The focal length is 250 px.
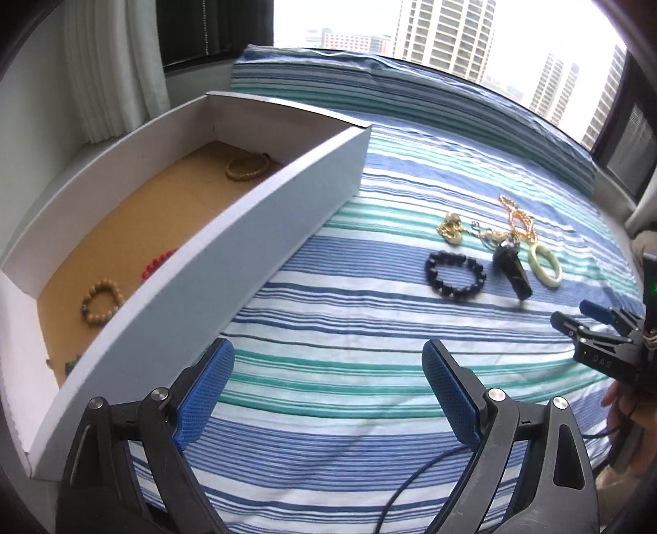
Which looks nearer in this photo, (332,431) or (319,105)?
(332,431)

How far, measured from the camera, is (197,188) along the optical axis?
322mm

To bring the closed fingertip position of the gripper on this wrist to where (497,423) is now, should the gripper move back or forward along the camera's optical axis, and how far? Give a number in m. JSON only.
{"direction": "back", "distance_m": 0.077}

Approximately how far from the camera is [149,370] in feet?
0.47

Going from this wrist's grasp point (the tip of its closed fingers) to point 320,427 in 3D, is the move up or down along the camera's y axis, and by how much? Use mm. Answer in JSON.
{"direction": "down", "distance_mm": 90}

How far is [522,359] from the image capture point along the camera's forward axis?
21.1 cm

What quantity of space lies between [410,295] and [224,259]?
181mm

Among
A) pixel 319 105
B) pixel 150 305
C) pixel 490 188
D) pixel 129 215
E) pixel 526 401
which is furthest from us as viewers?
pixel 319 105

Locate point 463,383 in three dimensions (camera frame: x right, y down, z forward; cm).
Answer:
(4.9, 3.9, 7.4)

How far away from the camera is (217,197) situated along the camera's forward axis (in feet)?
1.02

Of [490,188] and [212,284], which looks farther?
[490,188]

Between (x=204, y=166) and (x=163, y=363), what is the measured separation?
1.059ft

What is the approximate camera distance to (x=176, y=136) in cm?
33.2

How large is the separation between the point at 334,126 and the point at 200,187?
207 mm

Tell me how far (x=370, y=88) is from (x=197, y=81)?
1.540ft

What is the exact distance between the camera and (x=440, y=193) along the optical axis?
35.2 centimetres

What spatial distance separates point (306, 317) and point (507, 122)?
71.3 cm

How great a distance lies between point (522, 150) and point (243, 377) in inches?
32.59

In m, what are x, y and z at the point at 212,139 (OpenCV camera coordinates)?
(-0.216, -0.253, 0.400)

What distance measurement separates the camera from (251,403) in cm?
18.3

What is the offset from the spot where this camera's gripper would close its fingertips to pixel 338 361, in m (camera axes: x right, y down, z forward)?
(0.011, 0.042, 0.079)

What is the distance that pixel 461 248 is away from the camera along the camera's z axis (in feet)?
0.97

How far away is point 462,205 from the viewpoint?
34.5cm

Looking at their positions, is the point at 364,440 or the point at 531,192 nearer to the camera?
the point at 364,440

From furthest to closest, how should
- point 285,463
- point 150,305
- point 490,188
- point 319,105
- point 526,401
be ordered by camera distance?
point 319,105 > point 490,188 > point 526,401 > point 285,463 > point 150,305

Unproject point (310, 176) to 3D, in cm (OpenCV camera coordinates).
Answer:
(-1.4, -8.4, 20.9)

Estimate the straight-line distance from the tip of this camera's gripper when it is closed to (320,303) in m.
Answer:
0.11
